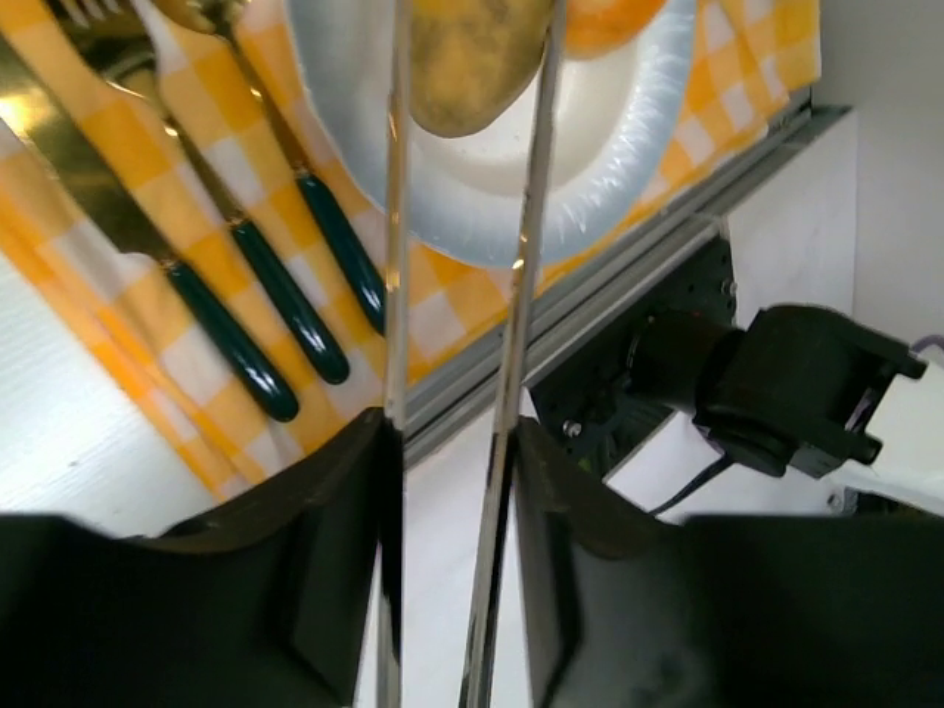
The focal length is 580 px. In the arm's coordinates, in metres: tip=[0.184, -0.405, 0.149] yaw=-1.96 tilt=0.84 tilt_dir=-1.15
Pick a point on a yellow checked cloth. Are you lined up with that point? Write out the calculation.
Yellow checked cloth: at (755, 44)
Where the gripper would land if lowered vertically: (276, 324)
Error right in the picture ≈ 0.316 m
Error up in the picture ≈ 0.141 m
Picture right, in the arm's axes = (cos(yaw), sin(yaw)) = (cos(-1.96), sin(-1.96)) = (-0.379, -0.925)
Picture up, in the arm's axes = (-sin(yaw), cos(yaw)) = (0.925, -0.379)
Move = error right × picture right + error up × picture up = 0.316 × (-0.379, -0.925) + 0.141 × (0.925, -0.379) = (0.011, -0.346) m
New position = tip + move = (0.184, -0.405) + (0.011, -0.346) = (0.195, -0.751) m
Length of the move = √(0.011² + (-0.346)²) = 0.346 m
Lined up (within 0.02 m)? 0.346 ≥ 0.02, so no
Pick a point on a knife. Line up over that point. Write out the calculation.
Knife: at (37, 118)
Where the gripper would land if lowered vertically: (276, 324)
Error right in the picture ≈ -0.069 m
Error up in the picture ≈ 0.079 m
Picture right, in the arm's axes = (cos(yaw), sin(yaw)) = (cos(-1.96), sin(-1.96)) = (-0.379, -0.925)
Picture up, in the arm's axes = (-sin(yaw), cos(yaw)) = (0.925, -0.379)
Move = error right × picture right + error up × picture up = -0.069 × (-0.379, -0.925) + 0.079 × (0.925, -0.379) = (0.099, 0.034) m
New position = tip + move = (0.184, -0.405) + (0.099, 0.034) = (0.283, -0.371) m
Length of the move = √(0.099² + 0.034²) = 0.105 m
Lined up before moving (within 0.02 m)? 0.105 ≥ 0.02, so no
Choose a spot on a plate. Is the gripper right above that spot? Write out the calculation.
Plate: at (617, 99)
Where the gripper would land if lowered vertically: (276, 324)
Error right in the picture ≈ 0.170 m
Error up in the picture ≈ 0.097 m
Picture right, in the arm's axes = (cos(yaw), sin(yaw)) = (cos(-1.96), sin(-1.96)) = (-0.379, -0.925)
Picture up, in the arm's axes = (-sin(yaw), cos(yaw)) = (0.925, -0.379)
Move = error right × picture right + error up × picture up = 0.170 × (-0.379, -0.925) + 0.097 × (0.925, -0.379) = (0.025, -0.194) m
New position = tip + move = (0.184, -0.405) + (0.025, -0.194) = (0.209, -0.599) m
Length of the move = √(0.025² + (-0.194)²) = 0.196 m
Lined up (within 0.02 m)? 0.196 ≥ 0.02, so no
